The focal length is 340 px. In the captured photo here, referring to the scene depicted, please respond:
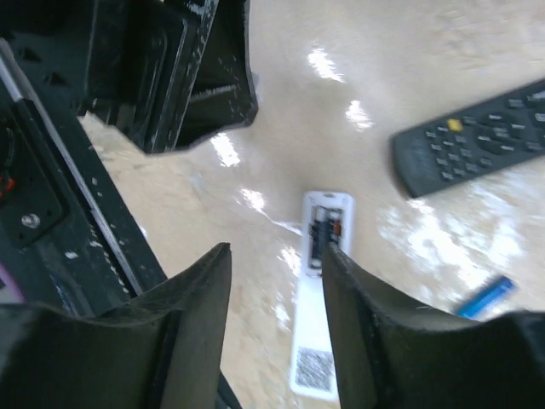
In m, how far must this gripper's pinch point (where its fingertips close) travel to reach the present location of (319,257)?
0.10

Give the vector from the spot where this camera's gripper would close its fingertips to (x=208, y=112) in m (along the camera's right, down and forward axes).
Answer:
(-0.031, -0.062, 0.004)

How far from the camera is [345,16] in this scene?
0.838 ft

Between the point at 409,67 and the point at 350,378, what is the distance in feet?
0.74

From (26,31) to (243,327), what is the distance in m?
0.23

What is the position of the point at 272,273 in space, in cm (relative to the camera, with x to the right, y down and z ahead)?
(-0.6, 5.1, 27.0)

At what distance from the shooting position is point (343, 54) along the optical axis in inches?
10.06

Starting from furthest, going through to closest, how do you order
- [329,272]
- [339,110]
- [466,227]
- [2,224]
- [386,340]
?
[2,224]
[339,110]
[466,227]
[329,272]
[386,340]

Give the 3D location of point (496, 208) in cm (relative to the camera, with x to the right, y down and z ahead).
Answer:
(15.0, -0.1, 22.9)

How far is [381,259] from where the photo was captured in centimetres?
24.9

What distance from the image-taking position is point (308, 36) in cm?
26.2

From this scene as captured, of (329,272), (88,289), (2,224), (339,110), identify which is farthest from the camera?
(2,224)

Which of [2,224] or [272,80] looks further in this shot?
[2,224]

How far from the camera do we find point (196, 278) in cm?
10.0

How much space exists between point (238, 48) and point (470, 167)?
161 mm

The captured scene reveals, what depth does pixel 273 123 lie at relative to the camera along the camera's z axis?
26.9 cm

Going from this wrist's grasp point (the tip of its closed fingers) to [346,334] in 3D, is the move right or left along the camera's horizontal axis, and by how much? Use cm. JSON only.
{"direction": "right", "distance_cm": 2.1}

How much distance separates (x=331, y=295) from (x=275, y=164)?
0.16 meters

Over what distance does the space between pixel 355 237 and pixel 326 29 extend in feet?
0.53

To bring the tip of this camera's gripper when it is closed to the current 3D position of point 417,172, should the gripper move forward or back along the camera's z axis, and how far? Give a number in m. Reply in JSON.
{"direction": "forward", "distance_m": 0.070}

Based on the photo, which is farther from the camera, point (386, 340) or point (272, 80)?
point (272, 80)

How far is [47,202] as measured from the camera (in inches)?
12.40

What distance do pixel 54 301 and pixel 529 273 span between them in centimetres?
39.6

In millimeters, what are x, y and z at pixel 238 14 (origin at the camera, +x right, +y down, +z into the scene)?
(-16, -74, 127)

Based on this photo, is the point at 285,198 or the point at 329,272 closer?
the point at 329,272

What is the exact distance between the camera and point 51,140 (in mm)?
327

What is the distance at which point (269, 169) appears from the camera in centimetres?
27.0
